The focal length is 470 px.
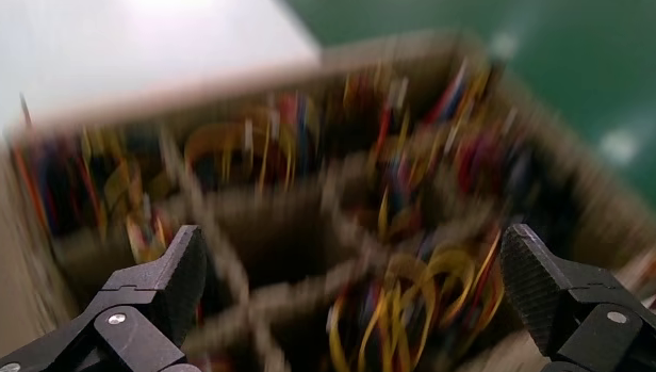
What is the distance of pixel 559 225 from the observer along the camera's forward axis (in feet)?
1.211

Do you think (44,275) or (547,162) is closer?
(44,275)

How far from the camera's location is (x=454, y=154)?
36.1 cm

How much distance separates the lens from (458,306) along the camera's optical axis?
11.71 inches

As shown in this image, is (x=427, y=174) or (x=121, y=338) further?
(x=427, y=174)

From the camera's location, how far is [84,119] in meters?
0.318

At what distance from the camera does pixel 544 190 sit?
0.361 m

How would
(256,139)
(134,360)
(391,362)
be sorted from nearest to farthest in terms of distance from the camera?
(134,360) → (391,362) → (256,139)

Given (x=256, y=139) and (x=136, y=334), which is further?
(x=256, y=139)

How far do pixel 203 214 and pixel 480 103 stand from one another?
0.257 m

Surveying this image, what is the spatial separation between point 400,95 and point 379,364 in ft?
0.646

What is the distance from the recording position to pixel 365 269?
302mm

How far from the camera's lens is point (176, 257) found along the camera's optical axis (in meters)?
0.125

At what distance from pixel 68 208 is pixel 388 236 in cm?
21.6

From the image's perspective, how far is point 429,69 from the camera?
44.1 cm

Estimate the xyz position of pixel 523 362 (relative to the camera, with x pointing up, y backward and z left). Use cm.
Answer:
(-10.2, -26.1, -11.2)

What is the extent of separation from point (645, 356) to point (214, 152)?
0.991 ft

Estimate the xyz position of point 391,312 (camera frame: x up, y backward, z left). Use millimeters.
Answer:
(-71, -257, -35)

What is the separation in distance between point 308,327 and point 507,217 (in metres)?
0.161

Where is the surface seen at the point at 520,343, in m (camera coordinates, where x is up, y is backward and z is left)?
(-0.094, -0.272, -0.114)

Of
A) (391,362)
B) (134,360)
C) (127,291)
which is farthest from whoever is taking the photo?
(391,362)

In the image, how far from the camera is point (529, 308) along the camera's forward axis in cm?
12.8

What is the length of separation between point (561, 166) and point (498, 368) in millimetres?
172
